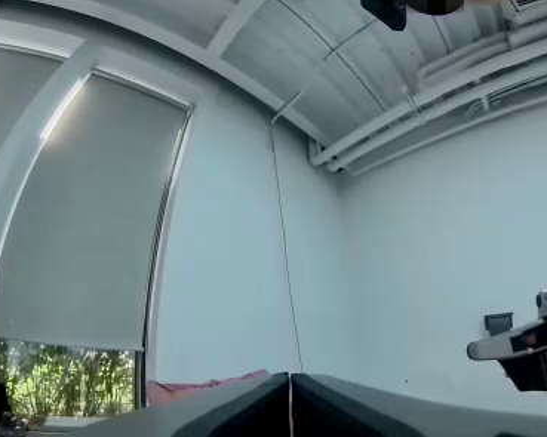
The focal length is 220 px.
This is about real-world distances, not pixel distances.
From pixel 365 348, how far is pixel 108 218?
1974 millimetres

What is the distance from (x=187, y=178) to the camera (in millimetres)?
1181

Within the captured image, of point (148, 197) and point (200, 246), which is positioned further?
point (148, 197)

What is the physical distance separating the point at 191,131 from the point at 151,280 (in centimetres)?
89.5

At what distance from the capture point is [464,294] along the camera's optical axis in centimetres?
114.5

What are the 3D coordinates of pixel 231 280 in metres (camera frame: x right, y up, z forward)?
(-0.220, -0.321, 1.125)

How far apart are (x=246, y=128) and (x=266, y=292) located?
1.194 meters

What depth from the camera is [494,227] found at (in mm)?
1136

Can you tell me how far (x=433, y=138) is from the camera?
156.5cm

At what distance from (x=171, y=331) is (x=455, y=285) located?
68.52 inches

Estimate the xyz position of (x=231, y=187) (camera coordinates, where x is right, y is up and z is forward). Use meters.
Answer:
(-0.250, 0.191, 1.360)

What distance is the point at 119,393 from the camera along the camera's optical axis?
83.4cm

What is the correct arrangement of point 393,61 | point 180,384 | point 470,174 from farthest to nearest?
1. point 393,61
2. point 470,174
3. point 180,384

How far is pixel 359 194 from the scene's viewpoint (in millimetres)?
2101

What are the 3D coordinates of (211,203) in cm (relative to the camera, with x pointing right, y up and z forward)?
(-34.0, 8.6, 122.0)

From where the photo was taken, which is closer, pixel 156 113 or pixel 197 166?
pixel 197 166

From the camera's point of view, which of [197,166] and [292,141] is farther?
[292,141]

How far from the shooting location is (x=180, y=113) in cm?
156.2

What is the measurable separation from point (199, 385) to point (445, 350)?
154.1 centimetres

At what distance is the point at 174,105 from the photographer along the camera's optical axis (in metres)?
1.550

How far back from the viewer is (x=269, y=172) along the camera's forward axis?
64.53 inches

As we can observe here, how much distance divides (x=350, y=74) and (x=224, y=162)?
126.9 centimetres

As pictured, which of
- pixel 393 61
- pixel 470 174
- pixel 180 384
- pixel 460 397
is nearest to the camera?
pixel 180 384
